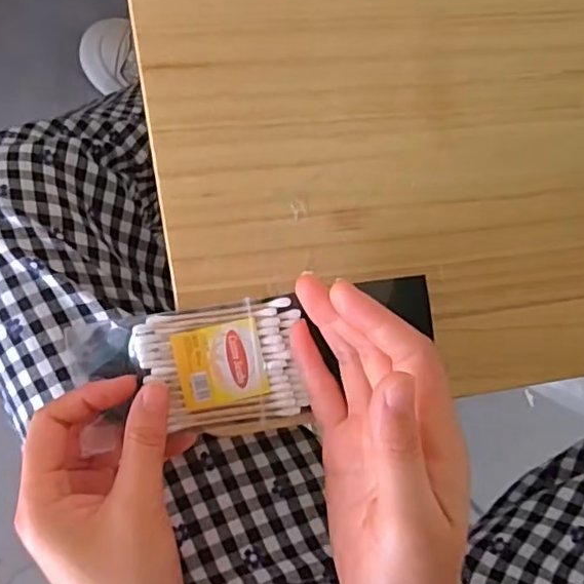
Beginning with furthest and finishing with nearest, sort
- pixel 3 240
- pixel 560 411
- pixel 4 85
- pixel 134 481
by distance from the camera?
pixel 560 411
pixel 4 85
pixel 3 240
pixel 134 481

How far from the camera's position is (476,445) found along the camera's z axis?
38.75 inches

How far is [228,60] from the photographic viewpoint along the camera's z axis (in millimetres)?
276

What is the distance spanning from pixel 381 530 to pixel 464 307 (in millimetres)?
135

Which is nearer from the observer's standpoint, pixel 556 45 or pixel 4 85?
pixel 556 45

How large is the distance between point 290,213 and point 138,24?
11.7 cm

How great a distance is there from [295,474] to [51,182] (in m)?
0.225

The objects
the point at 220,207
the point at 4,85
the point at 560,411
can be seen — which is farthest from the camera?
the point at 560,411

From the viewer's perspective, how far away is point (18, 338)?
31.3 cm

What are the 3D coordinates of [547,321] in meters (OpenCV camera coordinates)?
(0.136, 0.015, 0.323)

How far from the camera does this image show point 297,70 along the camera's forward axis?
283 millimetres

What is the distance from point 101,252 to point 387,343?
7.46 inches

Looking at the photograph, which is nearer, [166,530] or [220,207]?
[166,530]

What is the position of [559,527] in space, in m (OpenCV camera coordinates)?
(0.151, 0.134, 0.349)

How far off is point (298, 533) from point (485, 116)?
244 mm

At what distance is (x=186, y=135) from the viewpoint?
27.6 cm

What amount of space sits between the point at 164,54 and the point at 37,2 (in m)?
0.586

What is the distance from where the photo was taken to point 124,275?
1.153 ft

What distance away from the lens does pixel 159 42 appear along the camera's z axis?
26.7 cm

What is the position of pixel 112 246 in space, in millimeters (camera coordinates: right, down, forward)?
(-116, -29, 360)

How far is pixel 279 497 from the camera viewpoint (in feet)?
1.082

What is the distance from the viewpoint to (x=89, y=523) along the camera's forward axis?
24.1cm

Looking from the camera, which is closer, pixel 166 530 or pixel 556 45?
pixel 166 530
